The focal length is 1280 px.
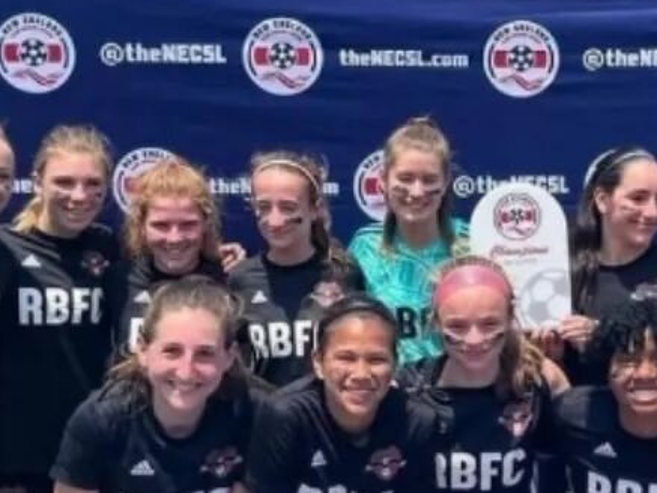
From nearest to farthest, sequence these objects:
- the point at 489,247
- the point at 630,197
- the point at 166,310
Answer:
the point at 166,310 → the point at 630,197 → the point at 489,247

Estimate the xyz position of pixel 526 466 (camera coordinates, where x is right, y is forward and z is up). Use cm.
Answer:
(50, 318, -55)

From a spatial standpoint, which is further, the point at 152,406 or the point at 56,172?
the point at 56,172

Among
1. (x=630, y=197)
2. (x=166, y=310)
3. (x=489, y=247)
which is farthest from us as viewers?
(x=489, y=247)

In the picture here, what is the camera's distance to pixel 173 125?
16.1ft

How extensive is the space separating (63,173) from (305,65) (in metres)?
1.52

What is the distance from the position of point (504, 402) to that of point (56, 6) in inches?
97.8

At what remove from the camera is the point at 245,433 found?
308cm

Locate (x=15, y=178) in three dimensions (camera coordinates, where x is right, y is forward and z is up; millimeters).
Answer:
(-1114, 4777, 243)

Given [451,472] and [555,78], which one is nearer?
[451,472]

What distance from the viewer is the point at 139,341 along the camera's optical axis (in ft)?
10.4

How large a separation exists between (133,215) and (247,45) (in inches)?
54.6

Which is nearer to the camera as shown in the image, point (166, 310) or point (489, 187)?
point (166, 310)

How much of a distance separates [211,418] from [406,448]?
47 cm

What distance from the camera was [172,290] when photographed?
3.06 metres

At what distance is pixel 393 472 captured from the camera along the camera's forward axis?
9.89 ft

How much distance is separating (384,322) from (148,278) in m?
0.94

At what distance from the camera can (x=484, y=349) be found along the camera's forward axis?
310 centimetres

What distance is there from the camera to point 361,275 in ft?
12.5

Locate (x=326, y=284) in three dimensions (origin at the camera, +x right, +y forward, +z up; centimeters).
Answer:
(0, 369, -11)

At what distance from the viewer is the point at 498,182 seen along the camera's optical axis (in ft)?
16.1

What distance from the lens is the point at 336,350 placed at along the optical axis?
117 inches

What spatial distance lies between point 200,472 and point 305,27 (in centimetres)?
228
